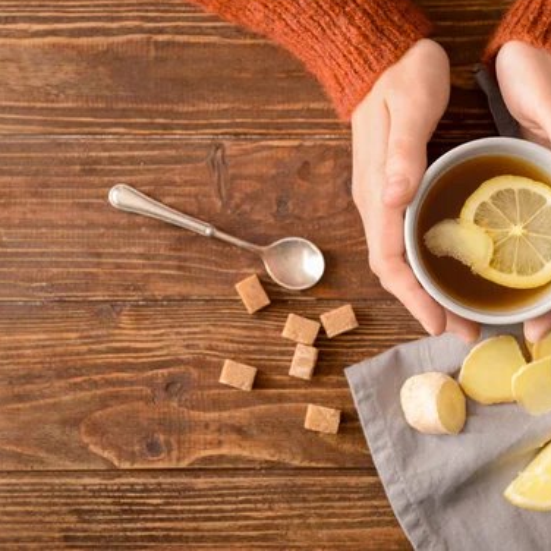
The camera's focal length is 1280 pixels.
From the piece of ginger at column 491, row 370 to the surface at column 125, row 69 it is 289 mm.
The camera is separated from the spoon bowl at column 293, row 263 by 786 mm.
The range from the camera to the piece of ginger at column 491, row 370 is 764 mm.
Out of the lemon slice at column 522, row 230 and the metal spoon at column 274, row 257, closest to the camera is the lemon slice.
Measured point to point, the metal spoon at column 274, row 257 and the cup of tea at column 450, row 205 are 132 mm apart.
